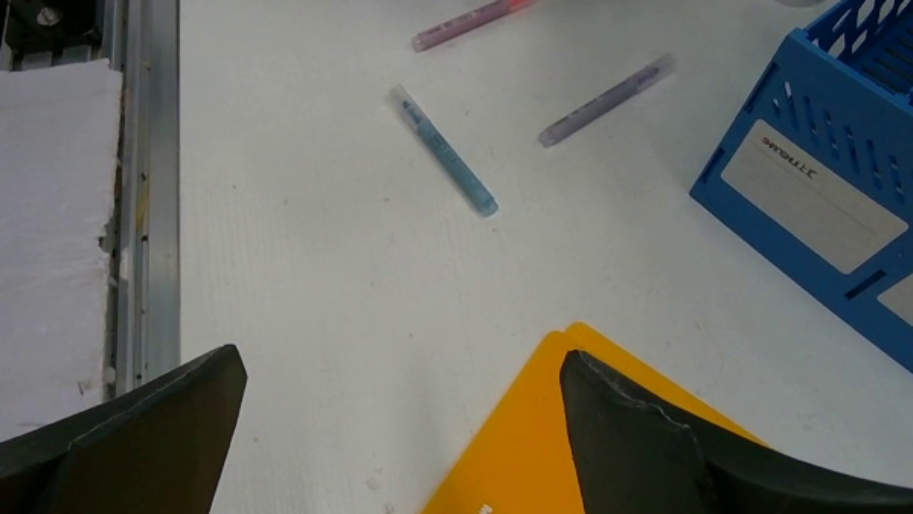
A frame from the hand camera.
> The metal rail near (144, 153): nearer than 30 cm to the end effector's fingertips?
no
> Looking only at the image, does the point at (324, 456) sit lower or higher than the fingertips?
lower
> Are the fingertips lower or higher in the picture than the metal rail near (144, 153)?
lower
